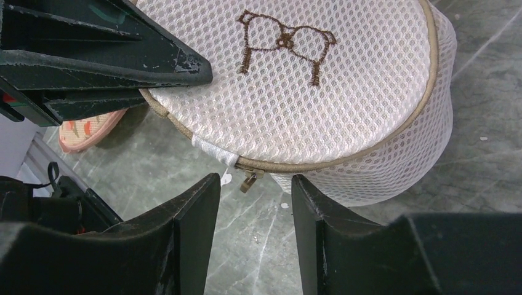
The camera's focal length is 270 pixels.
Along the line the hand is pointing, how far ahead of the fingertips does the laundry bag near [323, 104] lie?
26 millimeters.

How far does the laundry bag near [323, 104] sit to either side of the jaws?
From here, 36 millimeters to the right.

